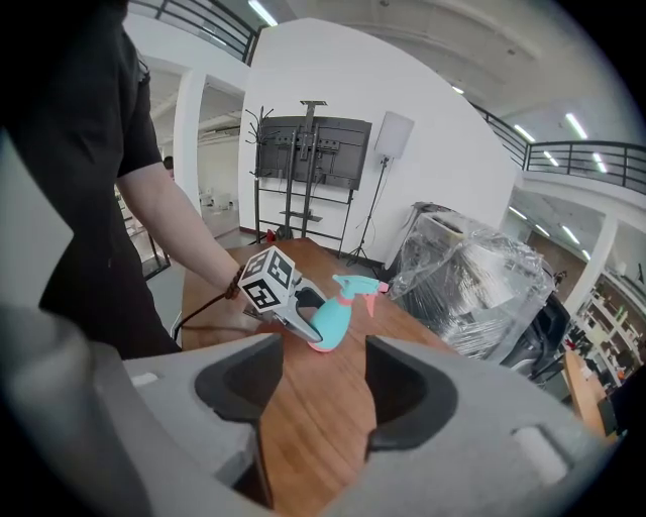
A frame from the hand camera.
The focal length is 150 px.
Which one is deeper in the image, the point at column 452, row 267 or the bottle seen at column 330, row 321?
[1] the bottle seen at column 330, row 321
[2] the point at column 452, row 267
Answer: 2
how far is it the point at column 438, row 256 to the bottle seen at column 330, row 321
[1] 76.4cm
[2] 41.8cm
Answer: 2
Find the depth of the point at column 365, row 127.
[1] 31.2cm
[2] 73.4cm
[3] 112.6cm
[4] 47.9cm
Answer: 3
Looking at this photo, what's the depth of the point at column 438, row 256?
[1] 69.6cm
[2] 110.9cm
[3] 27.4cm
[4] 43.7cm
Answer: 4
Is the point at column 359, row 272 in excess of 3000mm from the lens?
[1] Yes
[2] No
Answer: 2
